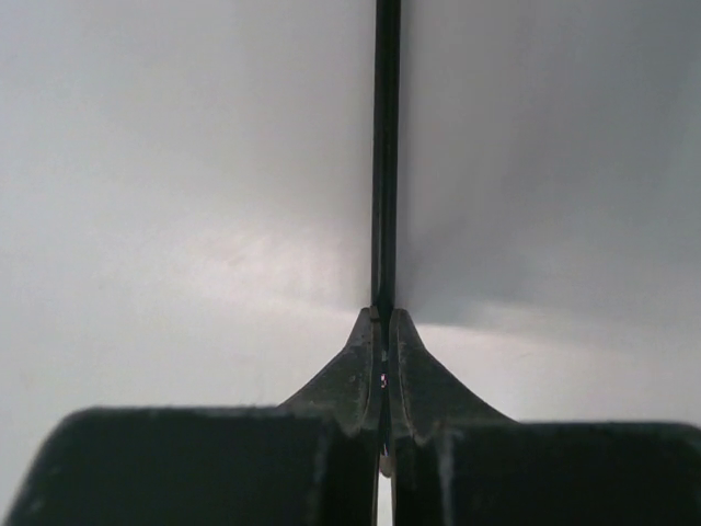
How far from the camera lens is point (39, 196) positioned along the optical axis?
165 millimetres

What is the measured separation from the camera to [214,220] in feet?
0.505

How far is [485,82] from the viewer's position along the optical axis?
0.392 feet

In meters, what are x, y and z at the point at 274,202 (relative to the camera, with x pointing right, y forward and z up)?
(-0.023, 0.147, 0.019)

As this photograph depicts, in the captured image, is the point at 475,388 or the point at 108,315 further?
the point at 108,315

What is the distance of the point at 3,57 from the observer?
0.147 m

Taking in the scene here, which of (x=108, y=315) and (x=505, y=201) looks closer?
(x=505, y=201)

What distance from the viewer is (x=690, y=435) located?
0.030 metres

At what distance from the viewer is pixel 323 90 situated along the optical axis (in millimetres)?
130

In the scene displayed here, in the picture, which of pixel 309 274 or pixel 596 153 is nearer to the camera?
pixel 596 153

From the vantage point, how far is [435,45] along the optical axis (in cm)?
11.9

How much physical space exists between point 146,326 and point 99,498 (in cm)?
15.8

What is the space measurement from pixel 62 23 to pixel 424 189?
0.367 feet

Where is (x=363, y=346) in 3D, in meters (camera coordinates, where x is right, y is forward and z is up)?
(0.003, 0.109, -0.019)

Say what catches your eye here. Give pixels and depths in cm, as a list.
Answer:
- brush (386, 153): 13.2 cm

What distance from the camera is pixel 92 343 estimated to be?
0.614ft

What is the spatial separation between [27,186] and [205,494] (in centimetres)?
17.0

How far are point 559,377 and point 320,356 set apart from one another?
0.265 feet
